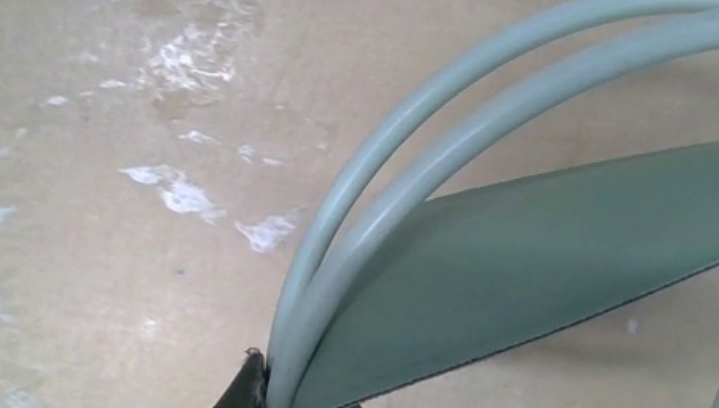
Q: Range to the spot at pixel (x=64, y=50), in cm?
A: Close to 26.0 centimeters.
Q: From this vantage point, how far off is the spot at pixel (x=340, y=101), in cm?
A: It's 26.8 centimeters away.
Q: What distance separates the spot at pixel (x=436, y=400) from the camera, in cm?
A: 29.1 centimeters from the camera.
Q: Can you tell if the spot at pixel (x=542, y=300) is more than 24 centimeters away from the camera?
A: No.
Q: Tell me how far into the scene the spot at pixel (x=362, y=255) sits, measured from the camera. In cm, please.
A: About 11.0 centimeters from the camera.
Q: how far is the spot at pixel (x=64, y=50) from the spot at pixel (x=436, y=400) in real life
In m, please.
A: Roughly 0.206 meters.
